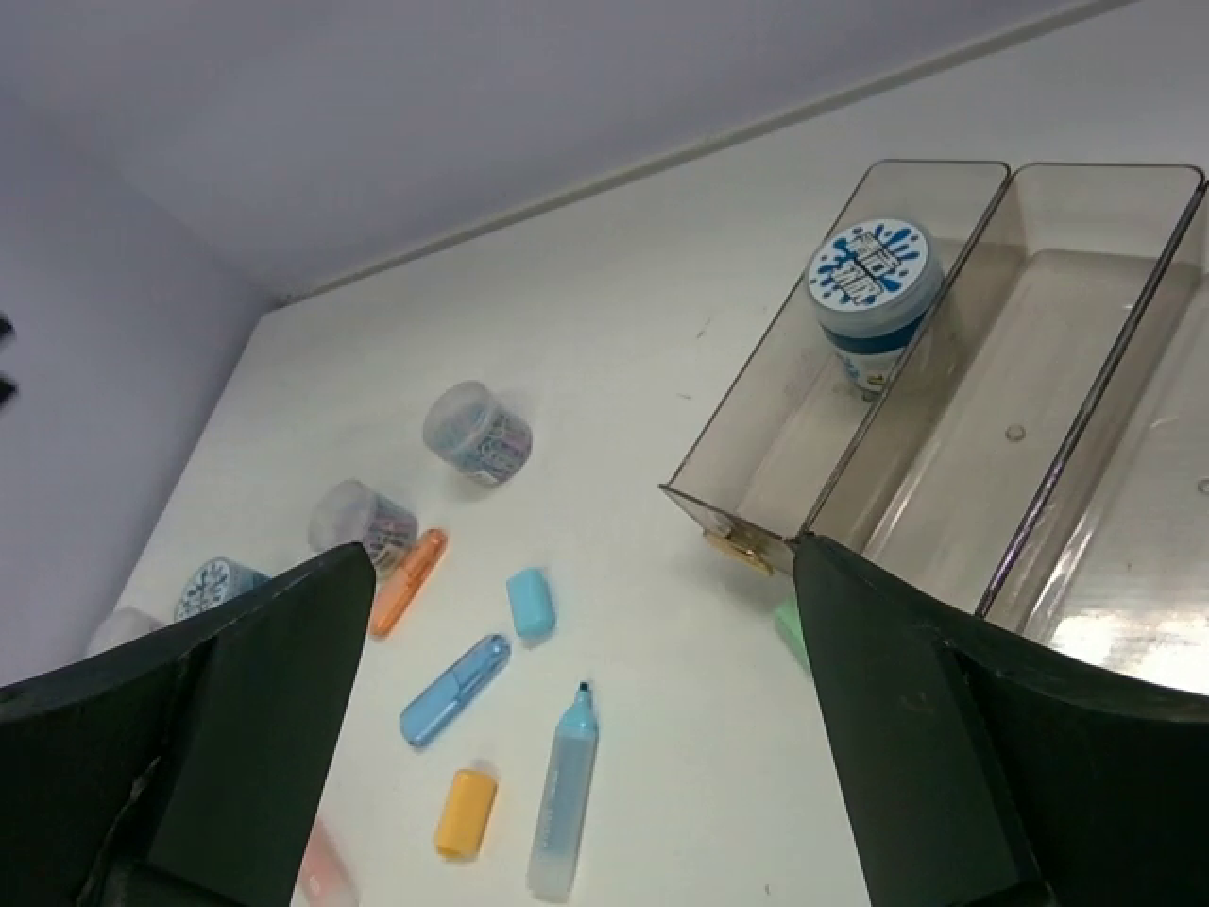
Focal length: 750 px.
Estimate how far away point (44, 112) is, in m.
0.771
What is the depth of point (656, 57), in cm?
59.6
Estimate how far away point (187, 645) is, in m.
0.091
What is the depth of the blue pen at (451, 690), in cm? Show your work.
True size ≈ 8.5 cm
Opposite edges: (405, 737), (504, 639)
Size in pixels = √((504 − 405)² + (737 − 639)²) = 139 px
Distance = focal length × true size / size in pixels = 750 × 8.5 / 139 = 45.9 cm
